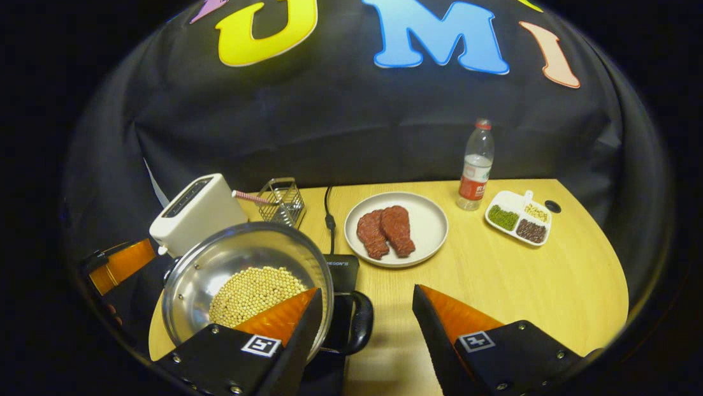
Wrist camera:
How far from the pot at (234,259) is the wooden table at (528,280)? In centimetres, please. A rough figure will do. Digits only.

48

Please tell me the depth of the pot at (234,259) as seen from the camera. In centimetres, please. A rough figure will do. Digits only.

24

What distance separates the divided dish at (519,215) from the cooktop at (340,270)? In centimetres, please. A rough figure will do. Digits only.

40

